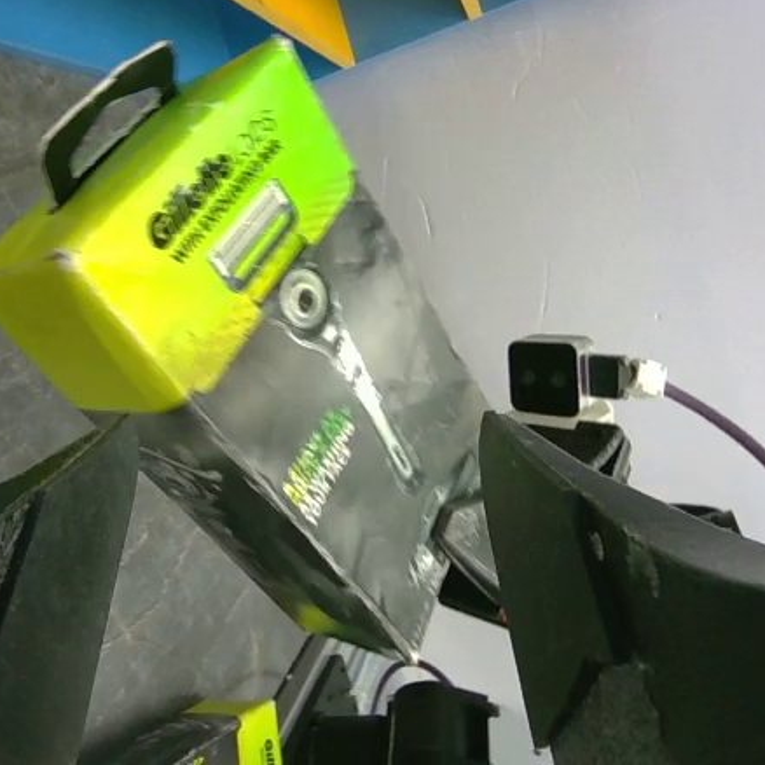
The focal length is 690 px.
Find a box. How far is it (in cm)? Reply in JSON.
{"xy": [206, 283], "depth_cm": 16.9}
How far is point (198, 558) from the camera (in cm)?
49.4
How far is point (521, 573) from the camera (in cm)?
11.9
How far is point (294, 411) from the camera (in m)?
0.192
